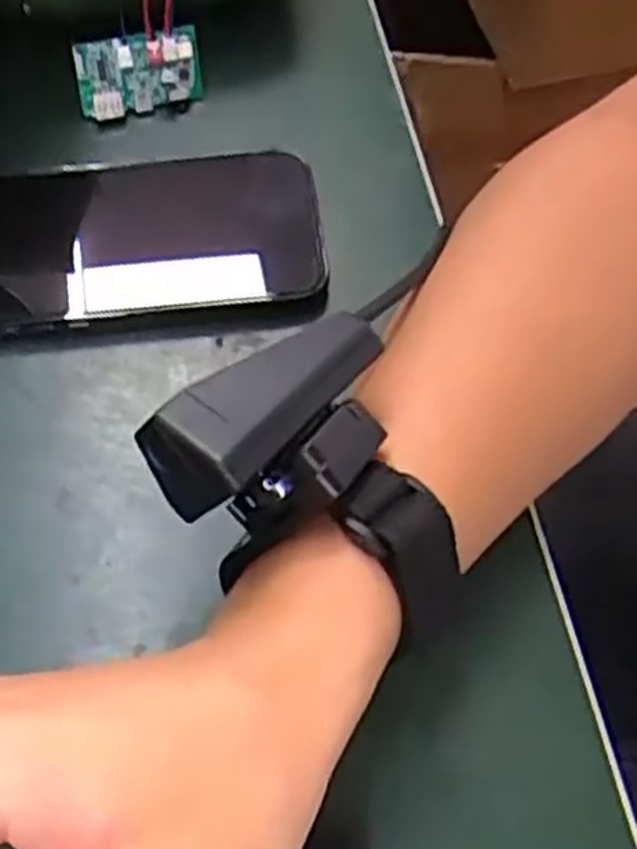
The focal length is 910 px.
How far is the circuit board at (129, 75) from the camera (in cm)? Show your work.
Endpoints: (77, 86), (199, 66)
Physical size: about 5.6 cm
Apparent size = sqrt((199 - 77)^2 + (86 - 66)^2) = 124 px
Depth = focal length * physical size / apparent size = 910 * 5.6 / 124 = 41.1 cm
